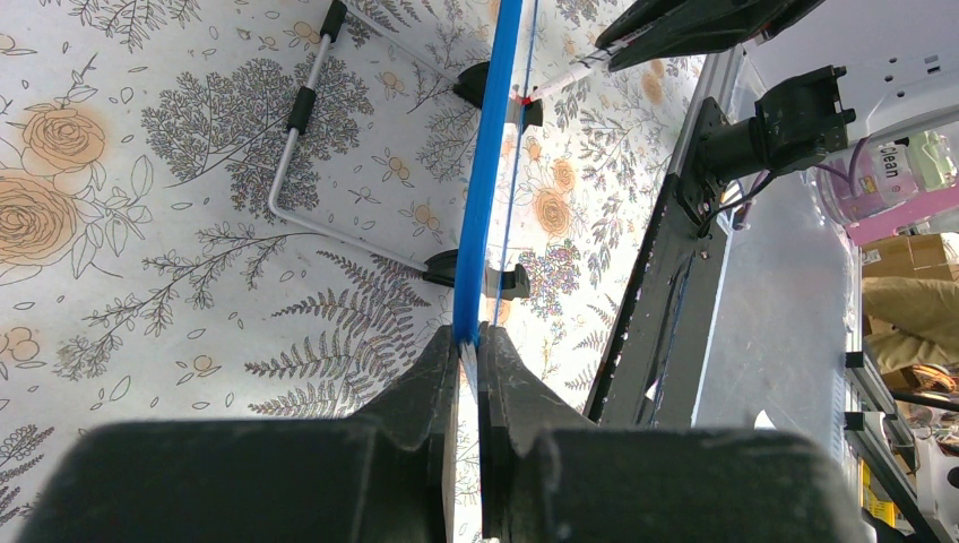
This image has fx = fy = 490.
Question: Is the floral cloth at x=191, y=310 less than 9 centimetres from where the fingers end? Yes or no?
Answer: No

